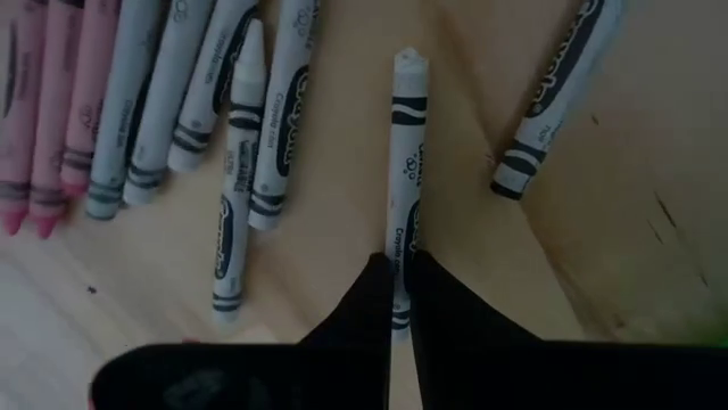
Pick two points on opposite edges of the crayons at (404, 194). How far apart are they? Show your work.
Physical size ≈ 8.3 cm
Endpoints: (398, 339), (411, 48)
Apparent size = √((411 - 398)² + (339 - 48)²) = 291 px
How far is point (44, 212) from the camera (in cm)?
11.3
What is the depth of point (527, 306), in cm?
10.8
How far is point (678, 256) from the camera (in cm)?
9.6
